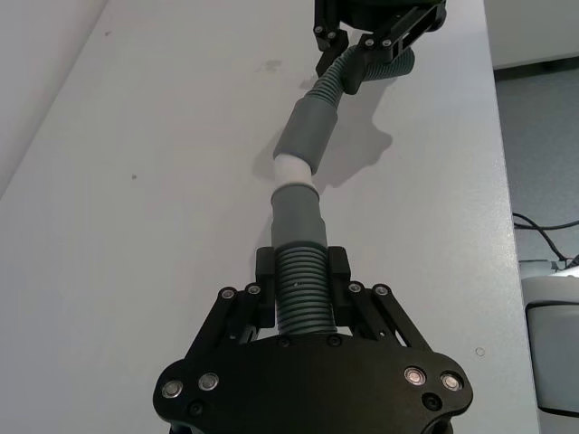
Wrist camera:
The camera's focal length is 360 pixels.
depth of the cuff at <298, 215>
Around 0.164 m.
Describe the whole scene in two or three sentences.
A black gripper in the foreground grasps a ribbed grey hose, and another black gripper at the top holds ribbed hose as well. Smooth grey end pieces meet at a short white section between them, over a white surface with a few small marks. To the right, beyond the table edge, there is a grey floor with dark cables and part of some grey equipment.
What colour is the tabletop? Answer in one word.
White
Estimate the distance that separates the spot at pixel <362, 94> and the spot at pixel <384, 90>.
It comes to 0.021 m.
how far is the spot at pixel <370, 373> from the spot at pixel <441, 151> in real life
0.238 m
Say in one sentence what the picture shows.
Two black robot grippers hold a grey ribbed hose with smooth end pieces above a white table.
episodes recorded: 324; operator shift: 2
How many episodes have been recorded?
324 episodes
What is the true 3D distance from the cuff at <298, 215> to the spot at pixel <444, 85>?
Just about 0.241 m.
